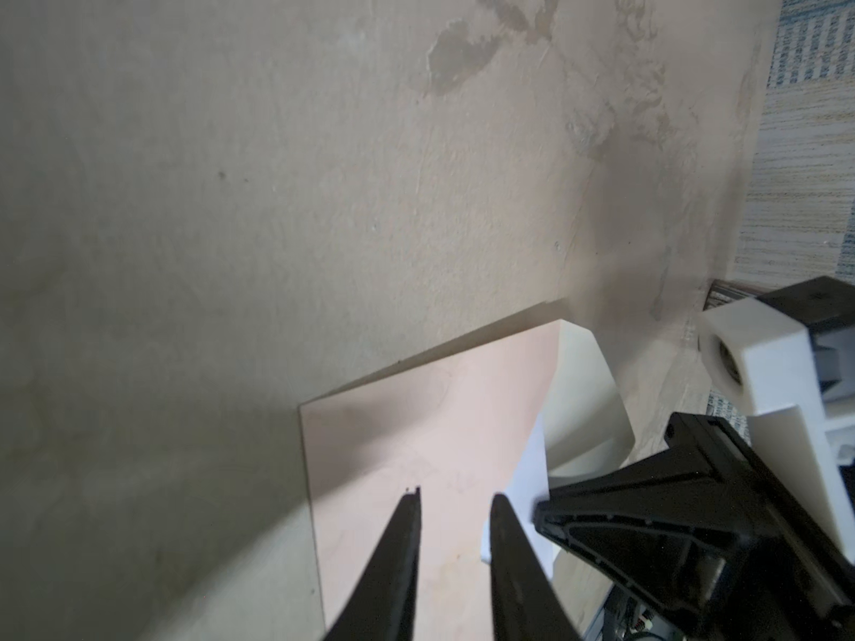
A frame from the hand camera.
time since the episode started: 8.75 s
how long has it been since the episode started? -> it's been 8.75 seconds since the episode started.
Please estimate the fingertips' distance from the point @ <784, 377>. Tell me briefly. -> Estimated at 11.6 cm.
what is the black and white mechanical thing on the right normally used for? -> gripping and moving objects
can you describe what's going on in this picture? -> a pale pinkish sheet with a curled corner is lying on a worn, stained beige surface. a black and white robotic gripper reaches in from the right, and two dark, blurry prongs poke up at the bottom. there's some blue and white patterned material along the right edge.
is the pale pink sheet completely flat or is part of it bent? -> part of it is bent, with a corner curling over near the black gripper tip.
